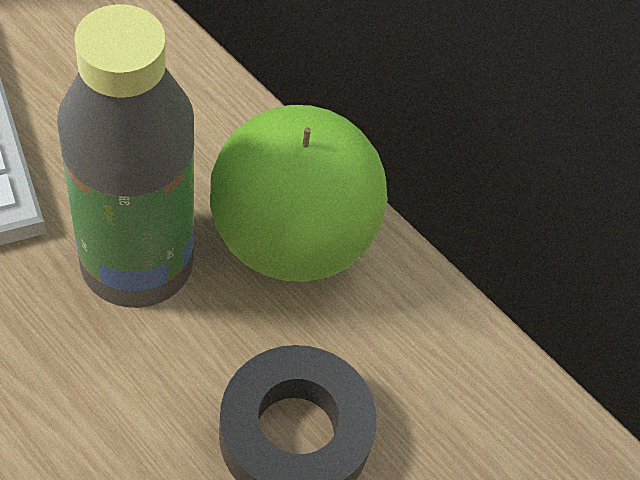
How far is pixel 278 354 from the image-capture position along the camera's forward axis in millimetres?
467

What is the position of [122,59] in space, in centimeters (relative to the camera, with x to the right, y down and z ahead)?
(-6.5, -6.0, 37.9)

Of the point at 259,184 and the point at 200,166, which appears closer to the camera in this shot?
the point at 259,184

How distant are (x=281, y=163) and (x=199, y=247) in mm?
75

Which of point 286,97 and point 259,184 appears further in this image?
point 286,97

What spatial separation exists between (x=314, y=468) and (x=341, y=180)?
0.114m

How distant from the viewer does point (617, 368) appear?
3.651 feet

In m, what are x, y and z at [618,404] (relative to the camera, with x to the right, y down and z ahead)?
(0.298, 0.164, 1.147)

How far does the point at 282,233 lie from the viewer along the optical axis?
0.458m

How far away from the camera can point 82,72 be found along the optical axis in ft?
1.266

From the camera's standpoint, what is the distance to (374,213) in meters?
0.472

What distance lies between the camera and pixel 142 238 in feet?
1.465

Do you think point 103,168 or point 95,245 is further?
point 95,245

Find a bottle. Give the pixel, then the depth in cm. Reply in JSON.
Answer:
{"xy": [128, 160], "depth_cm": 40.5}

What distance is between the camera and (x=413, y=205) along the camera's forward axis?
1238 millimetres

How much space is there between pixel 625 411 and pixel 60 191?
77.7 cm

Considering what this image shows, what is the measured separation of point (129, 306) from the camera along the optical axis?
0.492 meters

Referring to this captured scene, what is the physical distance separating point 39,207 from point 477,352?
20.1 cm
